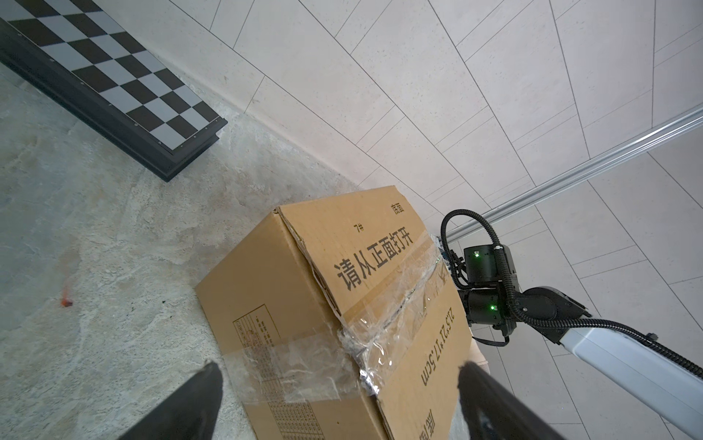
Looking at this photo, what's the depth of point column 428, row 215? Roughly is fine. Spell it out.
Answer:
thirty-four inches
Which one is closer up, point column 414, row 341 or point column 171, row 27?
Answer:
point column 414, row 341
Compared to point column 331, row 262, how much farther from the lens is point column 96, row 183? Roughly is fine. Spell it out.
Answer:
four inches
